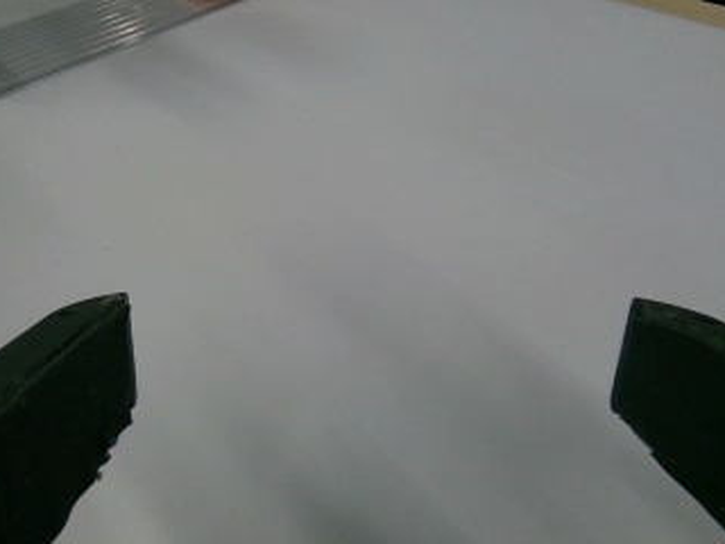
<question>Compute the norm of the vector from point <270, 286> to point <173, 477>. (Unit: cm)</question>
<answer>7.7 cm</answer>
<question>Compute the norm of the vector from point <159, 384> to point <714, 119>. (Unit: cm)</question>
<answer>29.1 cm</answer>
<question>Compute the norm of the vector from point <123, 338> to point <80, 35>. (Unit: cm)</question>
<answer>35.1 cm</answer>
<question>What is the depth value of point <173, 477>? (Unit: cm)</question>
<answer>14.5 cm</answer>
